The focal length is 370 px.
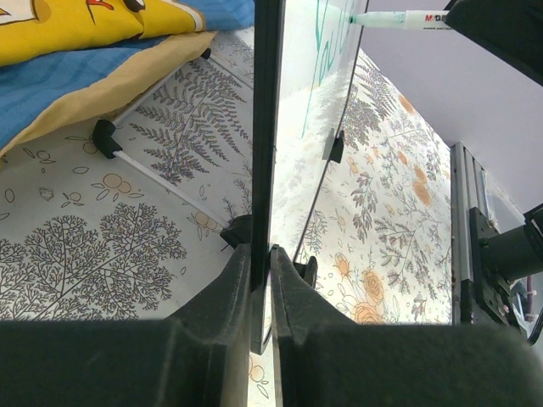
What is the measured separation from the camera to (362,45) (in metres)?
0.685

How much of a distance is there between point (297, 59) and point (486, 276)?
457mm

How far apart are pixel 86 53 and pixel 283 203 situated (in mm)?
167

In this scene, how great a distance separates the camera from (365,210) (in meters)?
0.382

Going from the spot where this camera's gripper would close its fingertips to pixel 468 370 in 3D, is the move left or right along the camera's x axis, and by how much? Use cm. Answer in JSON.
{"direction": "right", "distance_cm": 2.0}

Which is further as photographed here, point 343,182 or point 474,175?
point 474,175

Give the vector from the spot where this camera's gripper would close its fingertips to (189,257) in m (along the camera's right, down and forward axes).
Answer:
(-0.047, 0.013, 0.075)

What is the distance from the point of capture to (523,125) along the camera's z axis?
0.674 metres

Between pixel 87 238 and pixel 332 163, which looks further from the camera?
pixel 332 163

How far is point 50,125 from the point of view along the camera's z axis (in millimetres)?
175

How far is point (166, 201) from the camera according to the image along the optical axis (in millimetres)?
234

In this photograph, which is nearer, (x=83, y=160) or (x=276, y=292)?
(x=276, y=292)

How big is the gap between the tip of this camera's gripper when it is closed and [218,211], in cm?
11.3

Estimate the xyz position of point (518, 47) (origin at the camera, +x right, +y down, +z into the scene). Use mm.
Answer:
(133, -84, 197)

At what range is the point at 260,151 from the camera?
0.340ft

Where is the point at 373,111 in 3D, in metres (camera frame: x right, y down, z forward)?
(0.150, -0.135, 0.537)

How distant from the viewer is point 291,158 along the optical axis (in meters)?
0.136

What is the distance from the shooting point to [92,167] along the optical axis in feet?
0.698

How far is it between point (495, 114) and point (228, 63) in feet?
1.840

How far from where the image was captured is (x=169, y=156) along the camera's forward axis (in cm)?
25.3

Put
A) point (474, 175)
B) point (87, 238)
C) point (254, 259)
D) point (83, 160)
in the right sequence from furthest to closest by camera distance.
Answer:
point (474, 175)
point (83, 160)
point (87, 238)
point (254, 259)

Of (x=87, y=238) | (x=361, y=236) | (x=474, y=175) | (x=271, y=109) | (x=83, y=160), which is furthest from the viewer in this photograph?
(x=474, y=175)

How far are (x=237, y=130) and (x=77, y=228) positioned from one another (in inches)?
6.46

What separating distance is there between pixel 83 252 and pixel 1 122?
7.1 centimetres

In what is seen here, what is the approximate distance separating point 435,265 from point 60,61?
0.406m

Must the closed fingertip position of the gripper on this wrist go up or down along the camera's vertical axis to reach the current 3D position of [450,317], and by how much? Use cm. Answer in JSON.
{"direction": "down", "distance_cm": 10.0}

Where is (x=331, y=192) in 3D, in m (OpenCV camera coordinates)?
(0.058, -0.011, 0.360)
